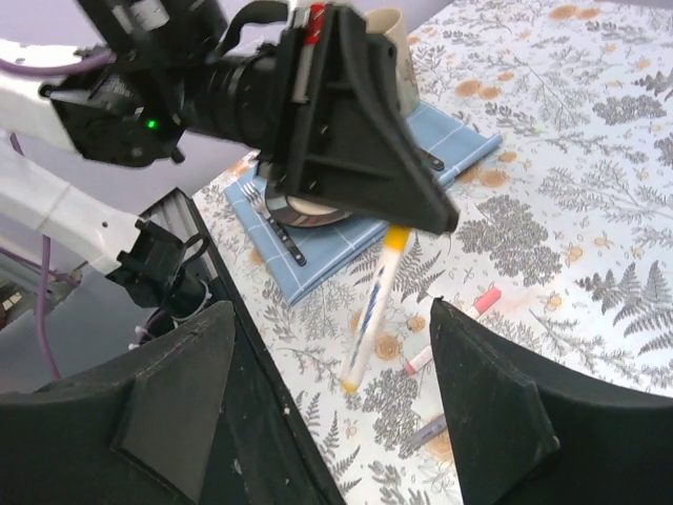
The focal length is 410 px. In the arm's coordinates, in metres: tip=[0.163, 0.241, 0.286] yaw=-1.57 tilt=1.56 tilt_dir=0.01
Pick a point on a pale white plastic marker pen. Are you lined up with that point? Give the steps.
Pale white plastic marker pen: at (395, 239)
Spot straight below the gripper: (467, 472)
Error right in the picture ≈ 0.014 m, ignoring height (the point only appears left of the landing spot because of the viewpoint)
Error up in the picture ≈ 0.070 m
Picture right, in the arm's axes = (cos(yaw), sin(yaw)) = (cos(-1.57), sin(-1.57)) = (0.001, -1.000)
Picture up, in the arm's axes = (-sin(yaw), cos(yaw)) = (1.000, 0.001)
Move = error right · picture right + error up · picture up = 0.014 · (0.001, -1.000) + 0.070 · (1.000, 0.001) = (0.070, -0.014) m
Goal = tip + move = (0.163, 0.241) + (0.070, -0.014) = (0.233, 0.227) m
Distance to move = √(0.070² + (-0.014)²) = 0.071 m
Lined up (within 0.02 m)? 0.071 ≥ 0.02, so no
